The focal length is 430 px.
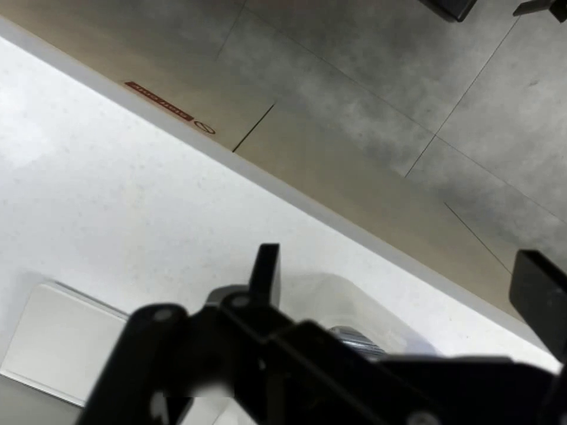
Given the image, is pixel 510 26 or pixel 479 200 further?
pixel 479 200

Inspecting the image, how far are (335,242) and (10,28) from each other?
0.28 m

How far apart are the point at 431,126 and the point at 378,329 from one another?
0.93m

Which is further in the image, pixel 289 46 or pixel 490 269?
pixel 289 46

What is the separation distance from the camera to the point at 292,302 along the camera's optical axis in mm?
362

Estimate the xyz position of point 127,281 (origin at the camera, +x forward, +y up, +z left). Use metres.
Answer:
(0.366, -0.056, 0.127)

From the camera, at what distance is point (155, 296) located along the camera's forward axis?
14.51 inches

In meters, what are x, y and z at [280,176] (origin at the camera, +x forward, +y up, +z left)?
(0.444, 0.037, 0.003)

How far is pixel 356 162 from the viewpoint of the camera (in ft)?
2.73

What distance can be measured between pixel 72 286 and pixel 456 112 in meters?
1.06

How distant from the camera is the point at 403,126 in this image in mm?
1170

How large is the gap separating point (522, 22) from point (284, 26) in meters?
0.61

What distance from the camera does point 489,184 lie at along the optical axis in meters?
1.21

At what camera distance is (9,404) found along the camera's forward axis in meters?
0.37

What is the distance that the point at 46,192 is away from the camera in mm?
345

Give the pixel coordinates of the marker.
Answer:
(358, 340)

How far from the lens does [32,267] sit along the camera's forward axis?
14.49 inches

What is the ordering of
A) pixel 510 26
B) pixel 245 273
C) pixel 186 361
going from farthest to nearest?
pixel 510 26 > pixel 245 273 > pixel 186 361
